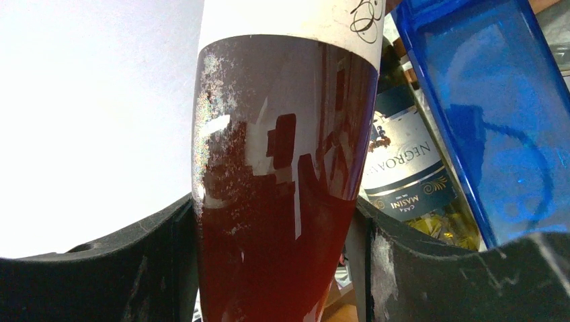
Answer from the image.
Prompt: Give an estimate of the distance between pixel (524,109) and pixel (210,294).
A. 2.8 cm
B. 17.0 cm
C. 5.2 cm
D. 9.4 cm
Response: B.

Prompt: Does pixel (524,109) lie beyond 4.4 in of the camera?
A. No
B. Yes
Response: B.

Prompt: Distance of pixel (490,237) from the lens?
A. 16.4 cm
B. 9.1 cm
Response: A.

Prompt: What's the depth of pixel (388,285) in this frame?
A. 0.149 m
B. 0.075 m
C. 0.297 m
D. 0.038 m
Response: B.

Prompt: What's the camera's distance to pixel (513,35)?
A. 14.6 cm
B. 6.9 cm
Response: A.

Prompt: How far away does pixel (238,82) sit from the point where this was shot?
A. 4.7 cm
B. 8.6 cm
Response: B.

